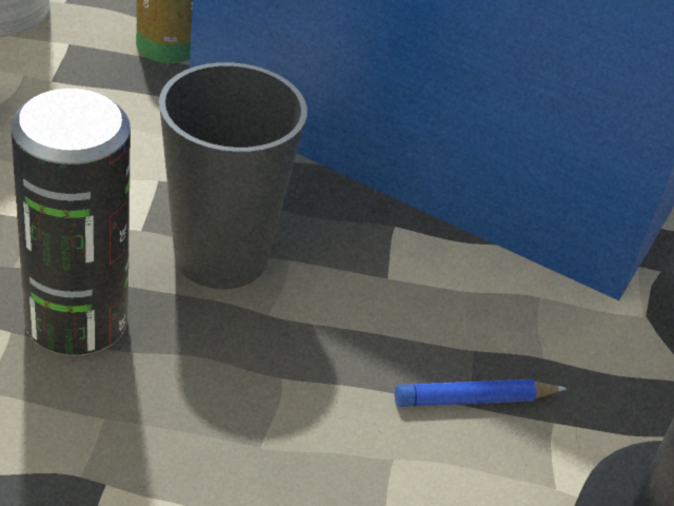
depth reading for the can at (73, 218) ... 55 cm.
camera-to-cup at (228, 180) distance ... 60 cm.
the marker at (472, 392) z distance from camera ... 62 cm.
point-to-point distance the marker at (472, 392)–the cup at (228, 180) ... 16 cm.
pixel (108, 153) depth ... 53 cm.
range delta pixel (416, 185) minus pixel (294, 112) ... 10 cm.
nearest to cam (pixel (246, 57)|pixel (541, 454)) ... Pixel (541, 454).
